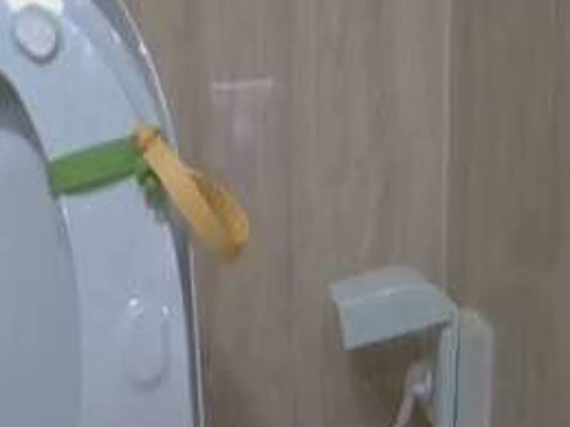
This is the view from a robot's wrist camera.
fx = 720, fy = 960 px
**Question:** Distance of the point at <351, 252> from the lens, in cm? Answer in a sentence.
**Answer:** The distance between the lens and the point at <351, 252> is 88.0cm.

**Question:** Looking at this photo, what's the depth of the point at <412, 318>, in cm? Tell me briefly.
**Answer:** The scene depth at the point at <412, 318> is 75.2cm.

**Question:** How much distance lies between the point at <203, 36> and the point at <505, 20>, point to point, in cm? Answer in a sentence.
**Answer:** The direct distance between the point at <203, 36> and the point at <505, 20> works out to 32.8cm.

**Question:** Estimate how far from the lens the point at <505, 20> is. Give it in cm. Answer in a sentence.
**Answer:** As far as I can tell, the point at <505, 20> is 73.0cm from the camera.

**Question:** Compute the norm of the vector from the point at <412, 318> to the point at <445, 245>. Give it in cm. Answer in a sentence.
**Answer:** As the crow flies, the point at <412, 318> to the point at <445, 245> is 15.2cm.

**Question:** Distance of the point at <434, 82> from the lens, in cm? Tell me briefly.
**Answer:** The point at <434, 82> lies at roughly 88.1cm from the camera.

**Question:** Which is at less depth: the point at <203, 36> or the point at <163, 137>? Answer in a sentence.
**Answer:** In the depth comparison of the point at <203, 36> and the point at <163, 137>, the closer one is the point at <163, 137>.

